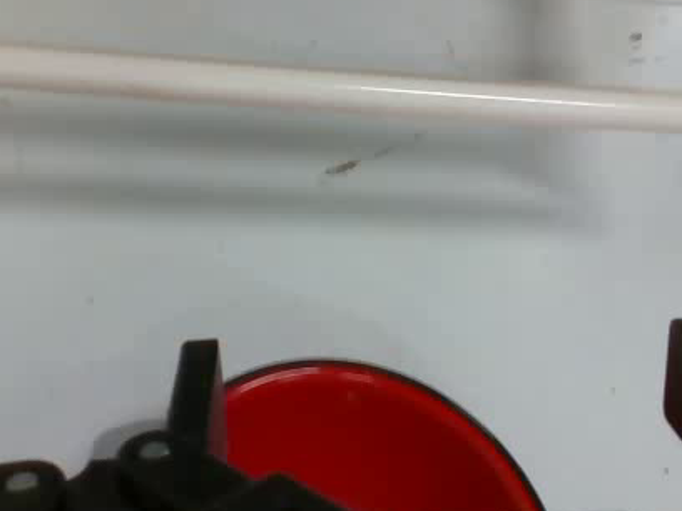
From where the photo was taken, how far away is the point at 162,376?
0.420 meters

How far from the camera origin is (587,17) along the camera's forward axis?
0.590 m

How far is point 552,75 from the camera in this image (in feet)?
1.823

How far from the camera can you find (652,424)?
0.446 meters
